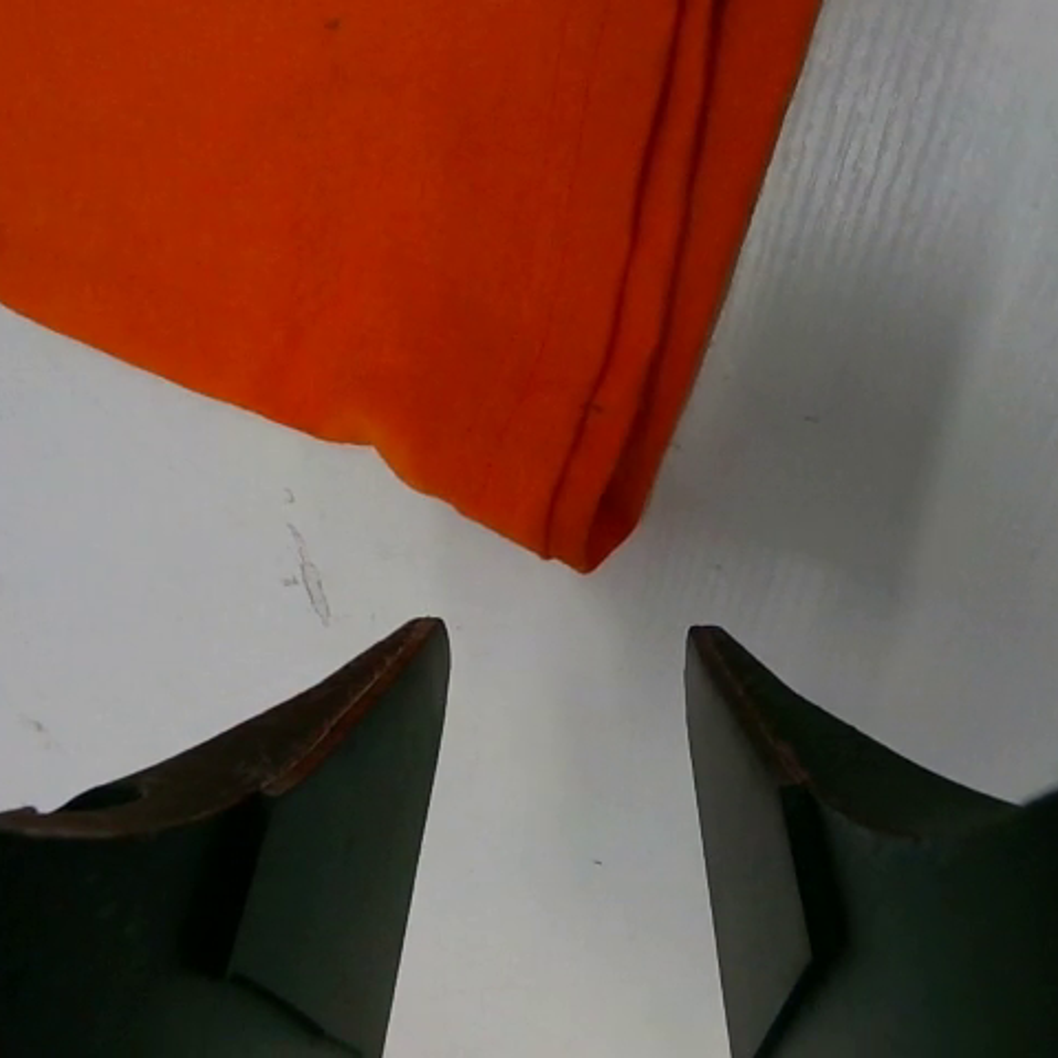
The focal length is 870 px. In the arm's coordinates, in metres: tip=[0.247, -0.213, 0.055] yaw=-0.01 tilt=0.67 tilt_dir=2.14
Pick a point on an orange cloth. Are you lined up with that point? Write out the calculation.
Orange cloth: at (433, 232)
Going straight down, the gripper lands at: (647, 563)
Offset right in the image ≈ -0.043 m
Offset up in the image ≈ 0.068 m
Image right, in the arm's axes = (cos(yaw), sin(yaw)) = (cos(-0.01), sin(-0.01)) = (1.000, -0.010)
Image up, in the arm's axes = (-sin(yaw), cos(yaw)) = (0.010, 1.000)
Move = offset right × image right + offset up × image up = -0.043 × (1.000, -0.010) + 0.068 × (0.010, 1.000) = (-0.042, 0.068) m
New position = tip + move = (0.247, -0.213) + (-0.042, 0.068) = (0.205, -0.145) m
Length of the move = √((-0.042)² + 0.068²) = 0.080 m
Lined up (within 0.02 m)? 0.080 ≥ 0.02, so no
